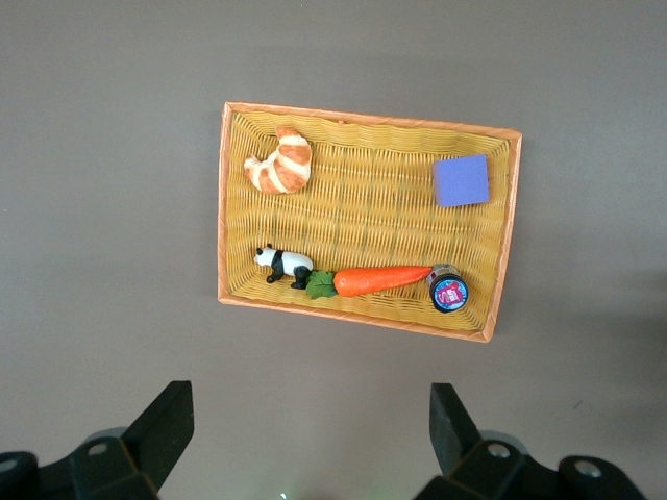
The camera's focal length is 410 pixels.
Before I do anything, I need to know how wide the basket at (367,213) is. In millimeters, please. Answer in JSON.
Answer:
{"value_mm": 279}
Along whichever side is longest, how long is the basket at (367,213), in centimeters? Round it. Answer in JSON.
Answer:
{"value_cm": 40}
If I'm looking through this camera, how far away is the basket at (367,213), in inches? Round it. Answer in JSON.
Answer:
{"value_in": 24}
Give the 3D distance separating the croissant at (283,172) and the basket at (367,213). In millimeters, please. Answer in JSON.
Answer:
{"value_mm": 137}
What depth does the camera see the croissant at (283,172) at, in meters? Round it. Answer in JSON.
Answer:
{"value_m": 0.56}
